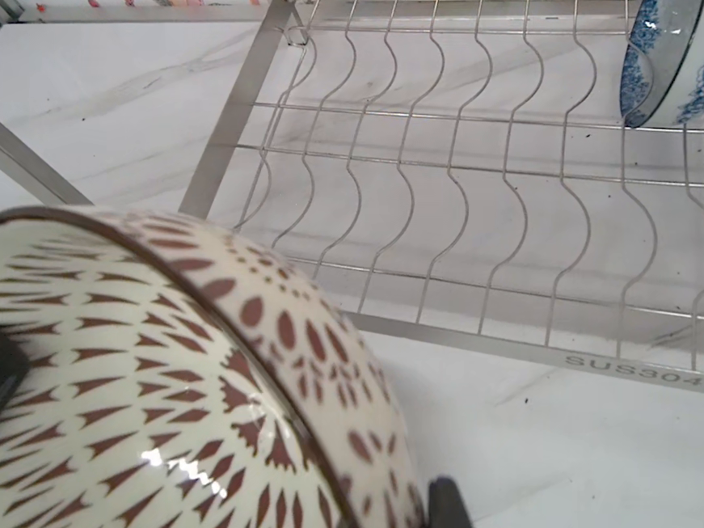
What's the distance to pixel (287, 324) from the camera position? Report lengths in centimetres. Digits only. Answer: 7.9
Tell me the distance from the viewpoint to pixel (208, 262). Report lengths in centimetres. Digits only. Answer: 8.0
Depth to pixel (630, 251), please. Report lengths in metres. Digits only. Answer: 0.351
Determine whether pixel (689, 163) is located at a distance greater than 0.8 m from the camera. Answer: No.
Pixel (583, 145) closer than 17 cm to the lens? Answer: No.
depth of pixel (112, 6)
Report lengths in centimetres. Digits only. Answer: 67.6
